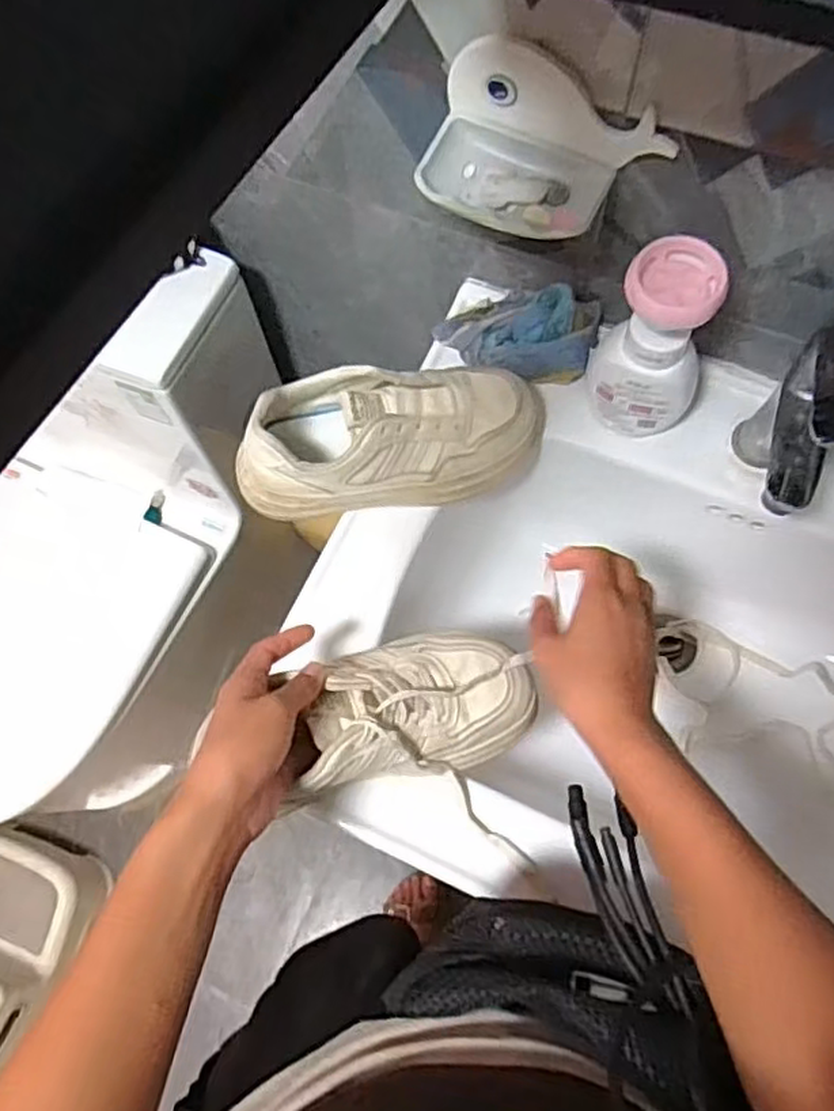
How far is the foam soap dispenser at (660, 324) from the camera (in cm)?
57.8
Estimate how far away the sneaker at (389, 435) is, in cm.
59.8
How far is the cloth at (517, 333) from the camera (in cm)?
64.5
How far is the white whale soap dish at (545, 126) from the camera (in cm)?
50.9
